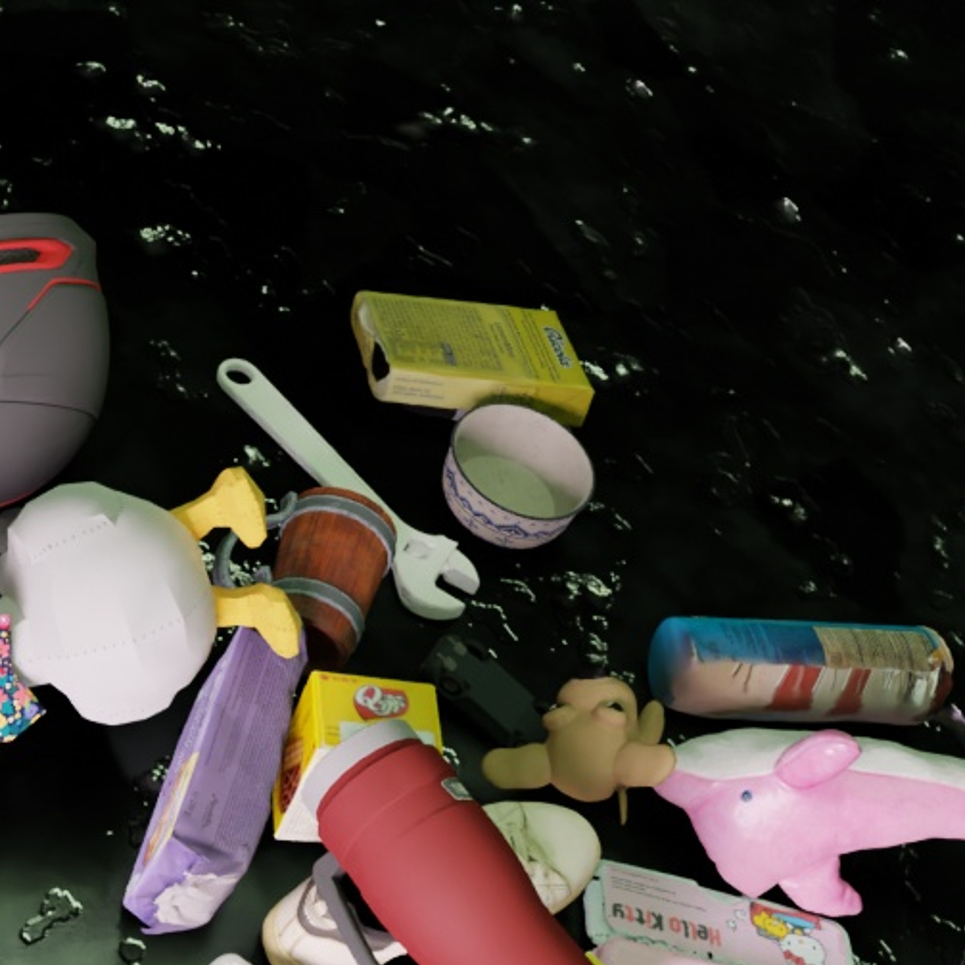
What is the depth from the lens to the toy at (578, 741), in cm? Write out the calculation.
Opposite edges: (502, 789), (616, 677)
Actual span across the view ≈ 10.8 cm
Span in the image = √((616 - 502)² + (789 - 677)²) = 160 px
Focal length ≈ 1760 px
Depth = focal length · actual span / span in the image = 1760 · 10.8 / 160 = 118.8 cm
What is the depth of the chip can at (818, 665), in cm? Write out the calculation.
Opposite edges: (648, 665), (951, 677)
Actual span across the view ≈ 22.9 cm
Span in the image = √((951 - 648)² + (677 - 665)²) = 303 px
Depth = focal length · actual span / span in the image = 1760 · 22.9 / 303 = 133.0 cm
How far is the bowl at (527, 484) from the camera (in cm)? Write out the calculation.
Opposite edges: (442, 476), (594, 476)
Actual span across the view ≈ 11.5 cm
Span in the image = 594 - 442 = 152 px
Depth = focal length · actual span / span in the image = 1760 · 11.5 / 152 = 133.2 cm
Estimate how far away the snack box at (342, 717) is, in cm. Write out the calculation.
Opposite edges: (316, 671), (316, 842)
Actual span across the view ≈ 10.8 cm
Span in the image = 842 - 671 = 171 px
Depth = focal length · actual span / span in the image = 1760 · 10.8 / 171 = 111.2 cm
